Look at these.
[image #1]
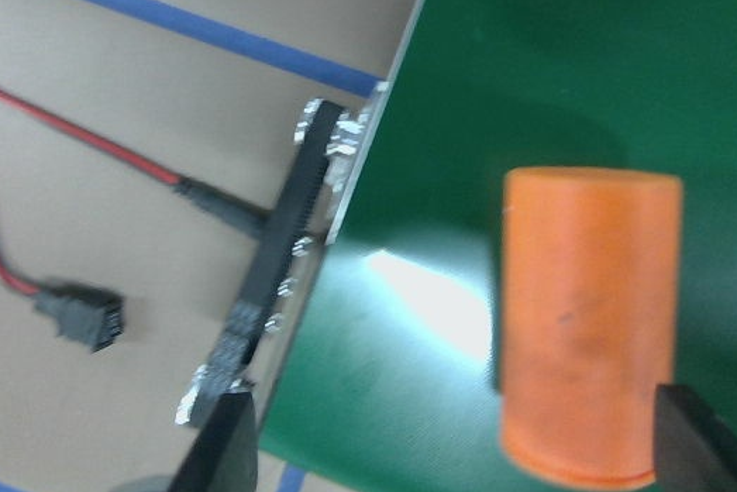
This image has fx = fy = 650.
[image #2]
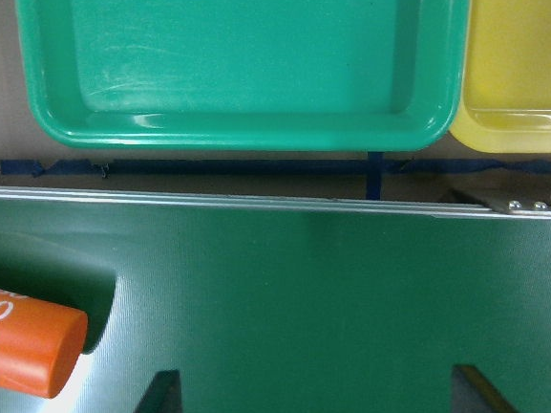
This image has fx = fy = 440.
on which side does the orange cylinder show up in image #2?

left

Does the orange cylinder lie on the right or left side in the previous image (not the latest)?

right

